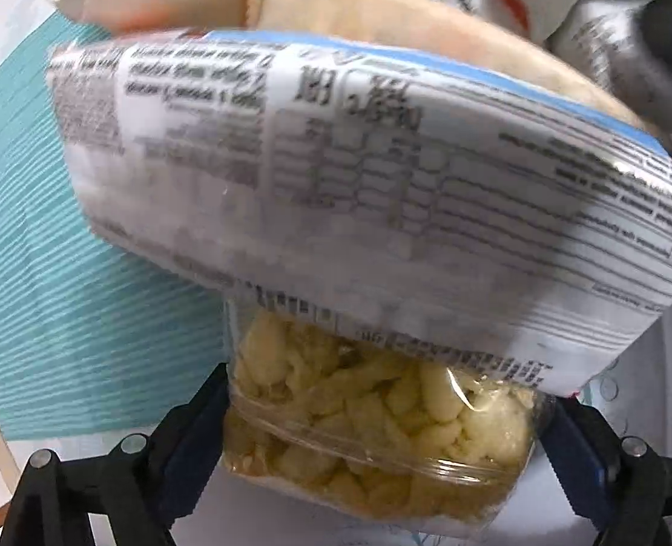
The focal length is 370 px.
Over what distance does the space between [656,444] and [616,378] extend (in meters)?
0.046

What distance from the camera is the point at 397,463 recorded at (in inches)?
3.09

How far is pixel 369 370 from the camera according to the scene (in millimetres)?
81

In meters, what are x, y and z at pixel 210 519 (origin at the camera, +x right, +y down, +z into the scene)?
(-0.053, 0.097, 0.118)

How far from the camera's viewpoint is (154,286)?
11.5cm

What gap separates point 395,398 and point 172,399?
0.081m

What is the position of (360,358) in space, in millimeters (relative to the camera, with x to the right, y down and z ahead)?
(5, 19, 82)

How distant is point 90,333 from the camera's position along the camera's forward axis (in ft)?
0.395

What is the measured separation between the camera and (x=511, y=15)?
93mm

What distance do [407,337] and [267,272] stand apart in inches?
1.05

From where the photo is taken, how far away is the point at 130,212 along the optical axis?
67 mm

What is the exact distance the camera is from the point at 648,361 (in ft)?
0.314

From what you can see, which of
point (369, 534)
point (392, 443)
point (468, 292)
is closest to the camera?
point (468, 292)

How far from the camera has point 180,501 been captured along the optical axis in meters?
0.070

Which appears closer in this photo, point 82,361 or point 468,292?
point 468,292

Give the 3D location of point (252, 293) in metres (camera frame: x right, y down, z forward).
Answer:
(-0.016, 0.004, 0.069)

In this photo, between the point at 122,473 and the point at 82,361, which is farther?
the point at 82,361

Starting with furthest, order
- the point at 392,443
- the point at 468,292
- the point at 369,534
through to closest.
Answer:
the point at 369,534
the point at 392,443
the point at 468,292

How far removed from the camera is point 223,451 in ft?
0.308

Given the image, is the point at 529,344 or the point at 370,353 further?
the point at 370,353

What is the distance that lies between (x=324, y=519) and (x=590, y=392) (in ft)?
0.337
